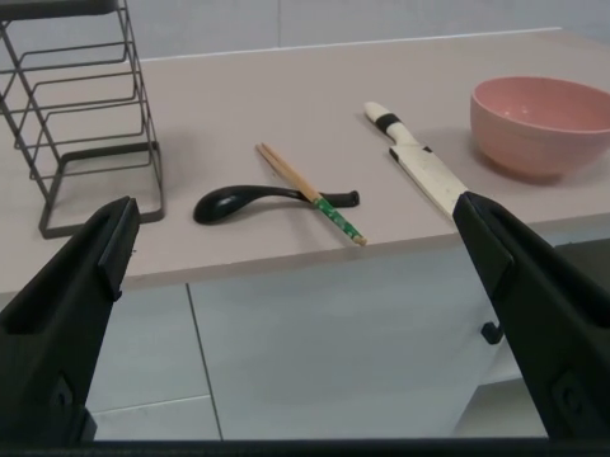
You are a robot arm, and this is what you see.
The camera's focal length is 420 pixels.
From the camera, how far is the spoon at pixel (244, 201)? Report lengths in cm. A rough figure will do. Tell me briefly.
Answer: Roughly 39 centimetres from the viewpoint.
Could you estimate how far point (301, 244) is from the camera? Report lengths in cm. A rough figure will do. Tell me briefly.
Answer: 37 centimetres.
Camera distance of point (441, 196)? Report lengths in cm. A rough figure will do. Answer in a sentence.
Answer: Its depth is about 43 centimetres.
